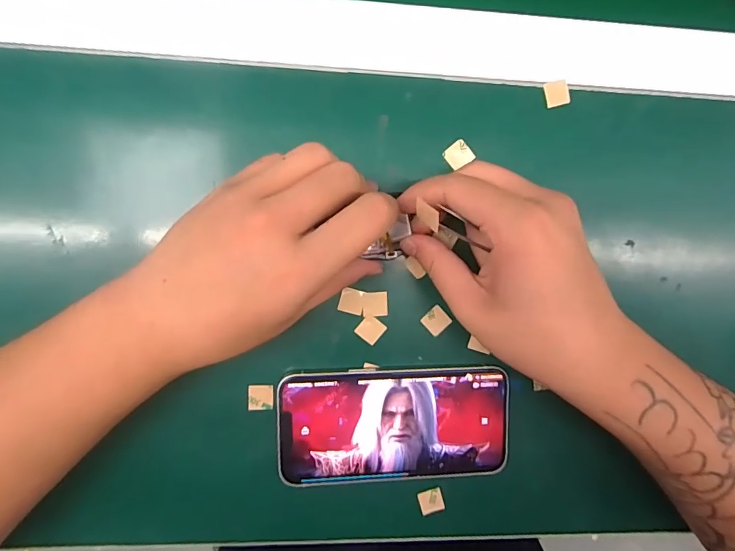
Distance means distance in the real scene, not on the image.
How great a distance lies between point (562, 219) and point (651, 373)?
0.091 metres

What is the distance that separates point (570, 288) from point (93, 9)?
4.054ft

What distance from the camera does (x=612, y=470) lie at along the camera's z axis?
0.279m

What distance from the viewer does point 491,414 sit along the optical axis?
275 millimetres

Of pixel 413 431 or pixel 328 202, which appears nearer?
pixel 328 202

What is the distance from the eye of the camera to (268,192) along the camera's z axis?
19.2 cm

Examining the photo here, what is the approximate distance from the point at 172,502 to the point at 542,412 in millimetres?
249

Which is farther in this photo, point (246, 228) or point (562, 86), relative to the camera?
point (562, 86)

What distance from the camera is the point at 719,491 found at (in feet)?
0.733

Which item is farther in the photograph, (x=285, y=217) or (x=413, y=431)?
(x=413, y=431)

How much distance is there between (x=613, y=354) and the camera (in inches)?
8.13

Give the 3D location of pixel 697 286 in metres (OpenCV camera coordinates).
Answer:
(0.223, 0.008, 0.288)

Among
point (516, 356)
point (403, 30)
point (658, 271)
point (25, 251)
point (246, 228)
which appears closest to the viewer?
point (246, 228)

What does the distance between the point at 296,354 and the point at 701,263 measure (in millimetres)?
276

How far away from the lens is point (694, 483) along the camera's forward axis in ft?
0.749

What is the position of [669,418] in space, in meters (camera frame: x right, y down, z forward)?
(0.148, 0.070, 0.209)

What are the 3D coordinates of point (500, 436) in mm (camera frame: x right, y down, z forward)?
(87, 104, 278)

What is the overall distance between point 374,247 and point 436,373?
89 mm

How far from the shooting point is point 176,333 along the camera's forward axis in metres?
0.202

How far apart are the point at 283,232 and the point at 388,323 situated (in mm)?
112

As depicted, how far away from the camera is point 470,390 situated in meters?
0.273

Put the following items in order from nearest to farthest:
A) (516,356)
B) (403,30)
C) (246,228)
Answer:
1. (246,228)
2. (516,356)
3. (403,30)

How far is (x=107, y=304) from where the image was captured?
20.6cm
